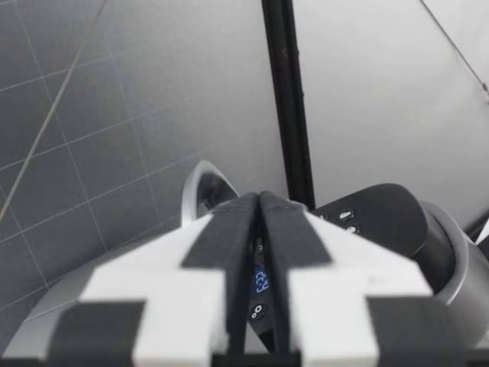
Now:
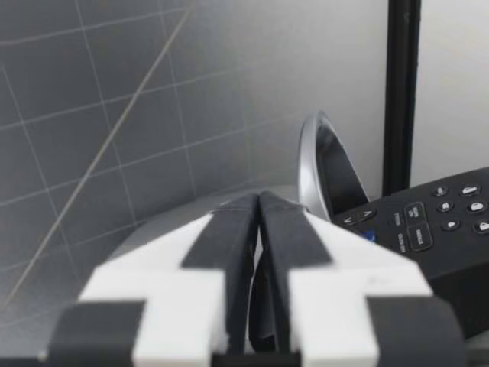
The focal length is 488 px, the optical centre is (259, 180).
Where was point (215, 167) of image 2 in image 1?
[121, 216]
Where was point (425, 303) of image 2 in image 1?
on the gripper
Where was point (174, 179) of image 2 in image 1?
[81, 234]
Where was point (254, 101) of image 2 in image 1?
[151, 148]
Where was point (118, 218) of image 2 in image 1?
[27, 283]
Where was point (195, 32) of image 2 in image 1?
[80, 91]
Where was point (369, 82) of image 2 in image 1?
[262, 114]
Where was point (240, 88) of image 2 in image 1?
[135, 137]
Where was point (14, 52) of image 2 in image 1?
out of view
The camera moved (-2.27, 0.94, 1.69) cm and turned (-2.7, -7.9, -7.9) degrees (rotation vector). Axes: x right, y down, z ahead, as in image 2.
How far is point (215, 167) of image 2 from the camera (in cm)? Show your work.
Match in image 1: (121, 216)
Lens distortion: small
Corrected for the turn = (121, 216) rotated by (2.7, 7.9, 7.9) degrees = (189, 178)
Shift in x = 189 − 215 = -26 px
Pixels from centre = 189 − 259 = -70 px
Depth = (focal length × move right − pixels from centre × move ahead) / shift = (488 × (-2.27) − (-70) × 1.69) / (-26) = (-1107.76 − (-118.3)) / (-26) = -989.46 / (-26) = 38.1 cm
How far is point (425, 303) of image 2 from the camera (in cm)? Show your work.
Match in image 1: it moves with the camera, so can't triangulate
Depth by eye ≈ 5.9 cm
